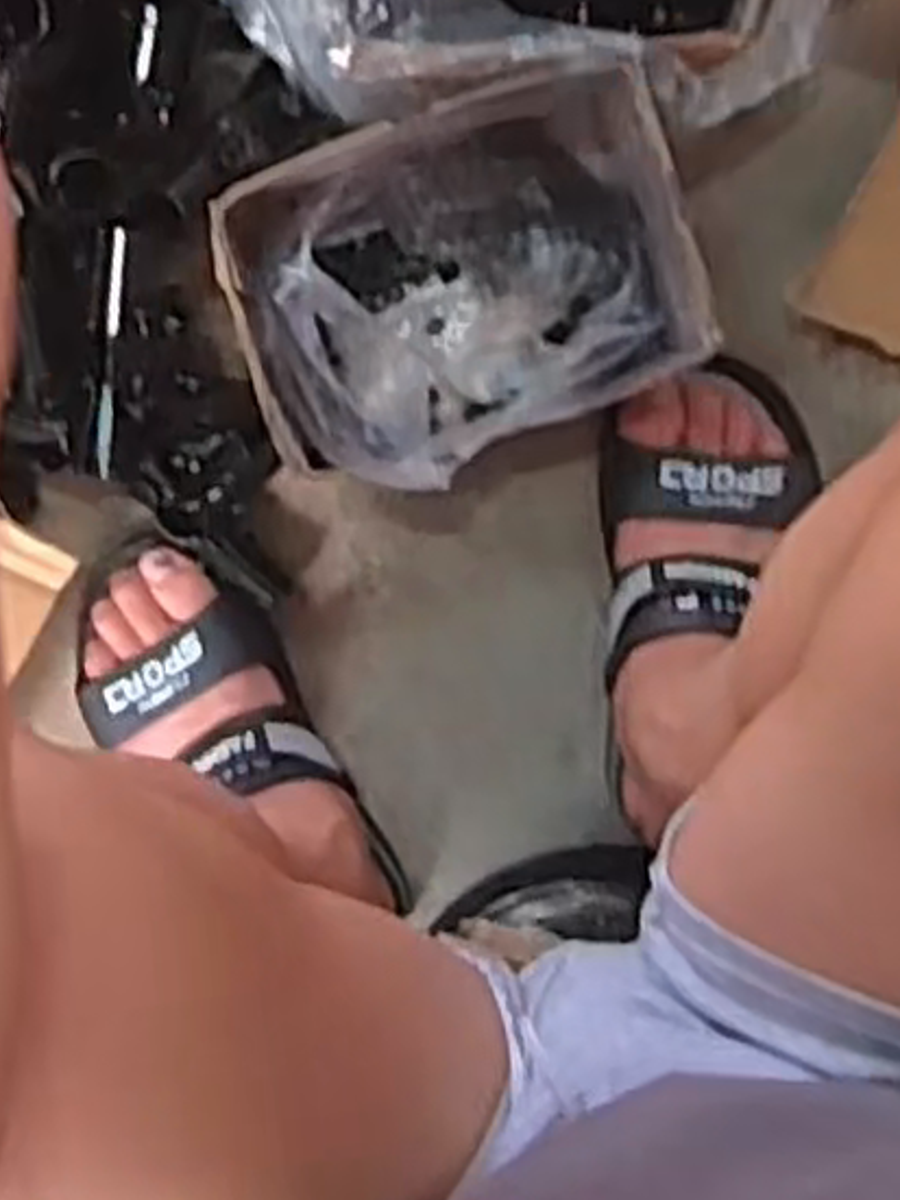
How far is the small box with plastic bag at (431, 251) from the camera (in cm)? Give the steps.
Edges: (244, 360), (681, 196)
True size ≈ 22.6 cm
Size in the image = √((681 − 244)² + (360 − 196)²) = 467 px
Focal length ≈ 1520 px
Depth = focal length × true size ÷ size in the image = 1520 × 22.6 ÷ 467 = 73.6 cm
